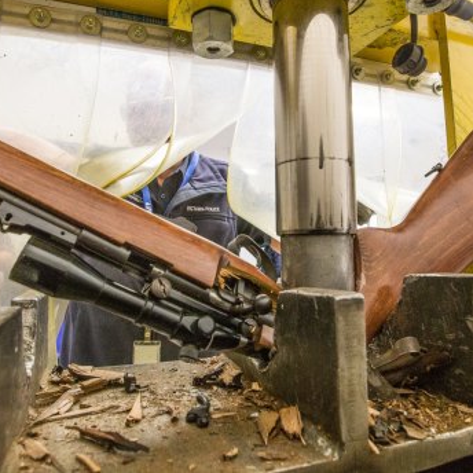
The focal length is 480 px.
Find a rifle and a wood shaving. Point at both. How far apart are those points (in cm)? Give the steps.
Rifle: pixel (454, 216), depth ~ 68.6 cm
Wood shaving: pixel (95, 373), depth ~ 70.5 cm
Gap across the image ~ 56.7 cm
Depth gap = 70.5 - 68.6 = 1.9 cm
Straight-line distance = sqrt(gap across the image**2 + depth gap**2) = sqrt(56.7**2 + 1.9**2) = 56.7 cm
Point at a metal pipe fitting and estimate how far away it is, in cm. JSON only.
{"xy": [213, 33], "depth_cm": 76.8}
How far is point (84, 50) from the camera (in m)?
1.036
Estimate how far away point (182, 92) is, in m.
1.126
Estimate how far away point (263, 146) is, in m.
1.277
